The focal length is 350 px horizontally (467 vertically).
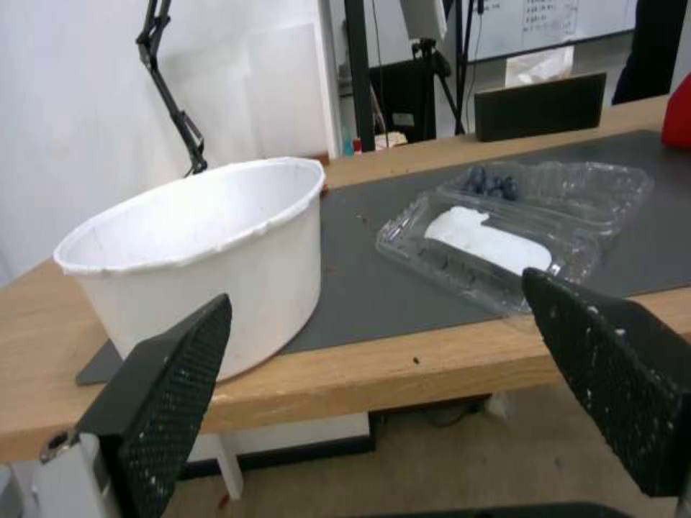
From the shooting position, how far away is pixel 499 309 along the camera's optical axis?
0.922ft

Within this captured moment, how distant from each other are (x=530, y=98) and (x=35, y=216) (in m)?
1.23

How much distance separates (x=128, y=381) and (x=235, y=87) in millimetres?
846

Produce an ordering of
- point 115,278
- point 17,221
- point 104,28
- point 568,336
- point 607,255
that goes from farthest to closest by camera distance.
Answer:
point 17,221
point 104,28
point 607,255
point 115,278
point 568,336

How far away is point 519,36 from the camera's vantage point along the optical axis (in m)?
2.58

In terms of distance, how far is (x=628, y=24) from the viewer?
99.64 inches

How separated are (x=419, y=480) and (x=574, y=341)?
111.2 centimetres

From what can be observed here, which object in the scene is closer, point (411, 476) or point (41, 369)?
point (41, 369)

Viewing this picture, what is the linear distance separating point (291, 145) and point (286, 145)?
1.2cm

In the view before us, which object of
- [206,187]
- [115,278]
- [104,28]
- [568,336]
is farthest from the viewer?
[104,28]

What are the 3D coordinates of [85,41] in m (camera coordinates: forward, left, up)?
(0.785, 0.594, 0.379)

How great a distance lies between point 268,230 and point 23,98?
3.169 feet

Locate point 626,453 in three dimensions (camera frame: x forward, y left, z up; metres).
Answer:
(0.077, -0.063, -0.032)

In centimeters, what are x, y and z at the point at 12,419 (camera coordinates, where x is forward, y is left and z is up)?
(27.9, 27.0, -9.6)

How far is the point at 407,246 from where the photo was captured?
39.1 centimetres

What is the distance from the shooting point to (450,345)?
26.3cm

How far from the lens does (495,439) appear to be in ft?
3.74

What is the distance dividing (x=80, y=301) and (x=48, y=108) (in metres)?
0.63

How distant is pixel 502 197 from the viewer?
0.42 m

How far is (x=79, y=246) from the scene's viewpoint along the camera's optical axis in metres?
0.29

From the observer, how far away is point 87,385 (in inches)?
11.82

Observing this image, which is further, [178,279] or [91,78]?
[91,78]
